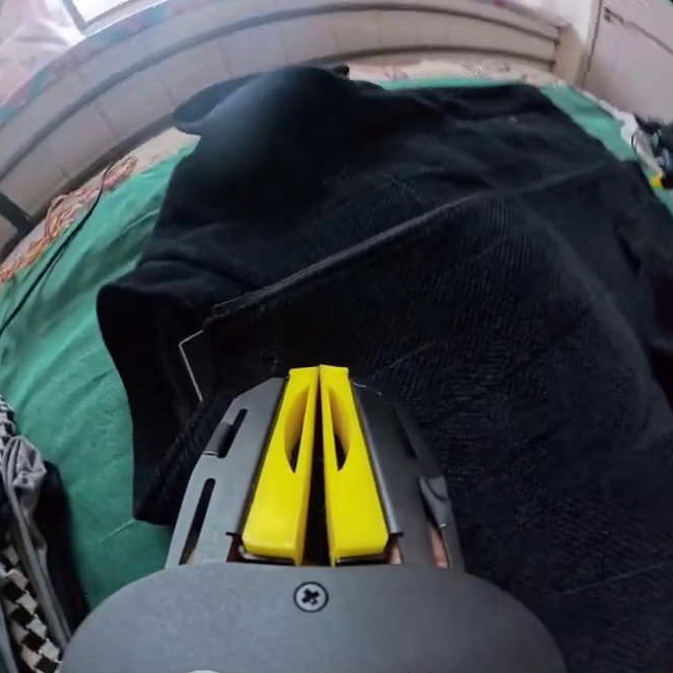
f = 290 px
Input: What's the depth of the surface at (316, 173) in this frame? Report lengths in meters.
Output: Its depth is about 0.278 meters.
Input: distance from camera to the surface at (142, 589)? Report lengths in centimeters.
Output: Close to 3.5 centimeters.
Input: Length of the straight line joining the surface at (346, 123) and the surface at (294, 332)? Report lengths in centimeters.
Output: About 27.1 centimeters, straight-line.
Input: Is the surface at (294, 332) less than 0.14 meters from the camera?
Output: no
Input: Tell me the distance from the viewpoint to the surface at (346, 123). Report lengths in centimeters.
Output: Maybe 29.4 centimeters.
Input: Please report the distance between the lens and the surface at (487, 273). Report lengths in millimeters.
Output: I'd estimate 199 millimeters.
